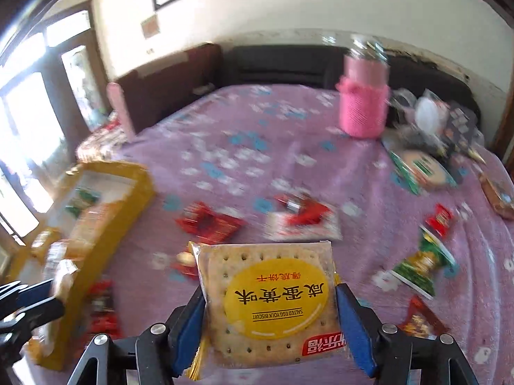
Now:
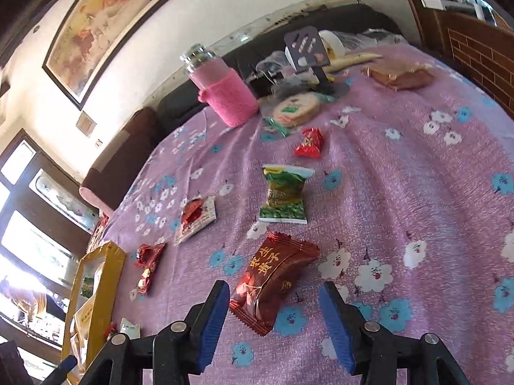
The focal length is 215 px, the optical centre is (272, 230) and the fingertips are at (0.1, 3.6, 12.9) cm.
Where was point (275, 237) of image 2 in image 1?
[422, 307]
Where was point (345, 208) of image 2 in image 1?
[457, 301]
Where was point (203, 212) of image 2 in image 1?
[324, 221]
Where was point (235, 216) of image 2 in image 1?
[361, 250]
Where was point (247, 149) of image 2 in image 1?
[377, 179]
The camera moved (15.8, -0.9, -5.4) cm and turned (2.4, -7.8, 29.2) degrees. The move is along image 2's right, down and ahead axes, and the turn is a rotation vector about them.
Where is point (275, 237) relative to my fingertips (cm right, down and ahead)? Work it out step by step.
Same point in image 1: (422, 307)
Lens distortion: too large to triangulate
Depth ≈ 16.0 cm
Right of the camera = (x − centre x) × depth / focal length = (275 − 272) × 16.0 / 215 = 0.2 cm
Down from the camera = (y − centre y) × depth / focal length = (237 − 230) × 16.0 / 215 = 0.5 cm
From the fingertips = (right, down, depth) − fingertips = (0.2, 0.5, 16.0) − (0.1, 3.6, 12.9) = (0.1, -3.1, 3.1) cm
Would closing now pinch that exact spot? no
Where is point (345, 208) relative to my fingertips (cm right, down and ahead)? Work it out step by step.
Same point in image 1: (457, 301)
Lens distortion: too large to triangulate
Depth ≈ 17.3 cm
Right of the camera ≈ 6.2 cm
Down from the camera ≈ -1.9 cm
From the fingertips = (right, down, depth) − fingertips = (6.2, -1.9, 17.3) − (0.1, 3.6, 12.9) = (6.1, -5.5, 4.4) cm
Would closing now pinch that exact spot? no
